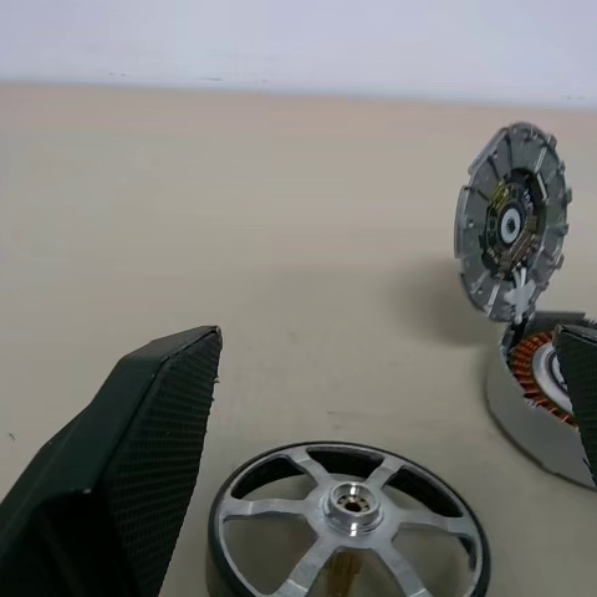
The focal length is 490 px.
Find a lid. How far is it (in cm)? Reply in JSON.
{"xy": [513, 226], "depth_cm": 23.4}
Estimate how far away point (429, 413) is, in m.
0.218
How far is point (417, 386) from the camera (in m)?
0.232
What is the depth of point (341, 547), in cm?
13.6
